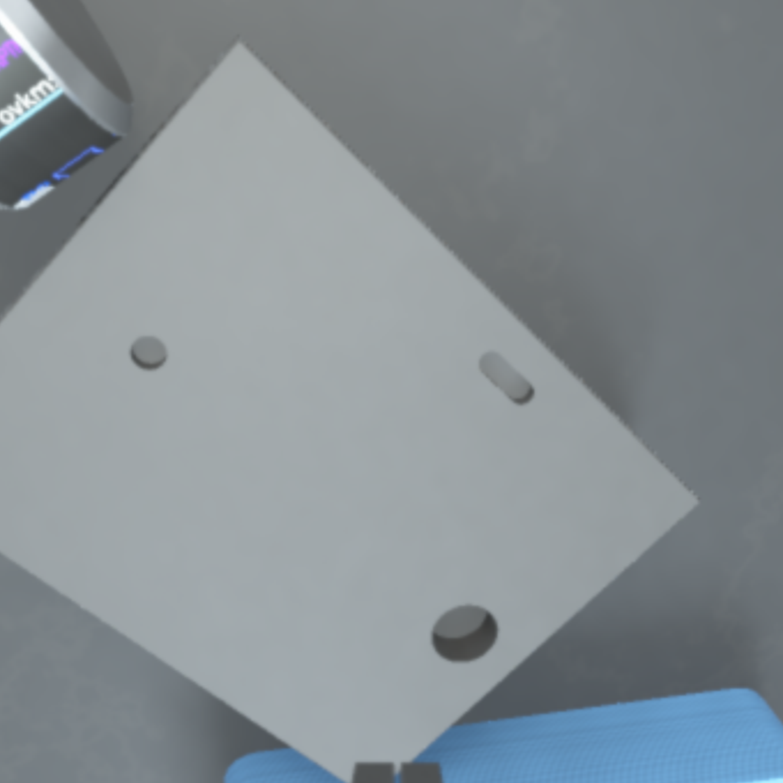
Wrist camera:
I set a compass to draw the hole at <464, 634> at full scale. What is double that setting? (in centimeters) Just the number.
1.8
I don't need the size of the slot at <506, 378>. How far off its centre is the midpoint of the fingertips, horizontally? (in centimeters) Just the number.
5.4
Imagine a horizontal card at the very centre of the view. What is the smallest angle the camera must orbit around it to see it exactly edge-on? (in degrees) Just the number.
69
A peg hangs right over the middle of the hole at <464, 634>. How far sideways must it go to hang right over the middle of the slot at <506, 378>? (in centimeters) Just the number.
7.1
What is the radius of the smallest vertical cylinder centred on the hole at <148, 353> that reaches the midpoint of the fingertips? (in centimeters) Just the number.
6.0
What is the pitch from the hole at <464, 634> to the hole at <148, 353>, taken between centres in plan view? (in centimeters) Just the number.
10.9
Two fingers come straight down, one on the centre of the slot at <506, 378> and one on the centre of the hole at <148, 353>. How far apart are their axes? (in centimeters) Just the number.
8.2
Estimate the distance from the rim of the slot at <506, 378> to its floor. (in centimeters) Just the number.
0.4
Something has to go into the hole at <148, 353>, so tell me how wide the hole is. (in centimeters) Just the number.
0.8
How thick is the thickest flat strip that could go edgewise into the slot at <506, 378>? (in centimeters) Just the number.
0.6
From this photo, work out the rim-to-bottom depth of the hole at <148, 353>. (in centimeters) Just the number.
0.5
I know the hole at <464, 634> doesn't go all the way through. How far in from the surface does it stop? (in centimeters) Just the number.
1.2
